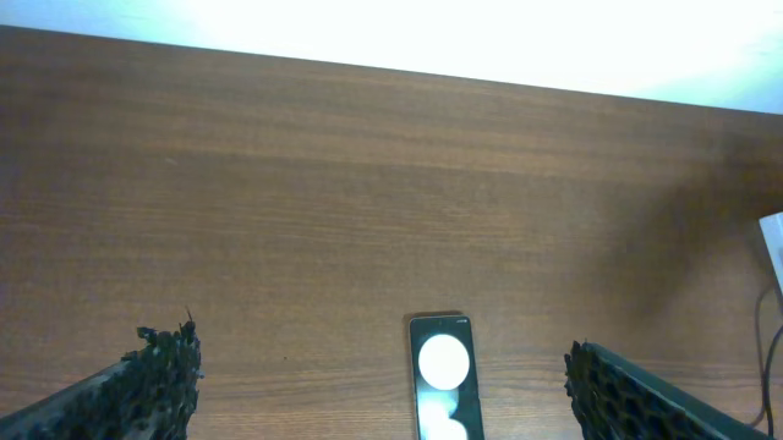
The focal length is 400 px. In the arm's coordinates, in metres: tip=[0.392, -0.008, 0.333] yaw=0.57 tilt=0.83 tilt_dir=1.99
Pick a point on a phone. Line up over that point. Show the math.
Phone: pixel (442, 335)
Spot straight below the gripper: (334, 369)
Error right in the picture ≈ 0.115 m
Error up in the picture ≈ 0.037 m
Picture right, in the arm's axes = (cos(yaw), sin(yaw)) = (cos(0.57), sin(0.57)) = (0.842, 0.540)
Picture up, in the arm's axes = (-sin(yaw), cos(yaw)) = (-0.540, 0.842)
Move = error right × picture right + error up × picture up = 0.115 × (0.842, 0.540) + 0.037 × (-0.540, 0.842) = (0.077, 0.093) m
New position = tip + move = (0.392, -0.008) + (0.077, 0.093) = (0.469, 0.085) m
Distance to move = √(0.077² + 0.093²) = 0.121 m
Lined up to begin with (within 0.02 m)? 0.121 ≥ 0.02, so no
